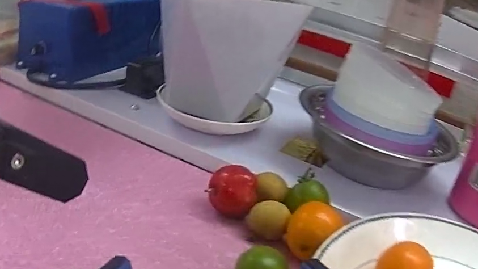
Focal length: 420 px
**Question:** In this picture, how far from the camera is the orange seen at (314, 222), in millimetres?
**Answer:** 247 mm

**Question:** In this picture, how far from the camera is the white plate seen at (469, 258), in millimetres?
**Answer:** 251 mm

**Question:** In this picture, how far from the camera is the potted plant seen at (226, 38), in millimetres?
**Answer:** 301 mm

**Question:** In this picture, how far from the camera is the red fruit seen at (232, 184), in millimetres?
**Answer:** 278 mm

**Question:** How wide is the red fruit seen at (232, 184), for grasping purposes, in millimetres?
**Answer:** 34 mm

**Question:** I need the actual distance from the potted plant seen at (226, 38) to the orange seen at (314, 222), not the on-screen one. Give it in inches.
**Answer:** 5.8 in

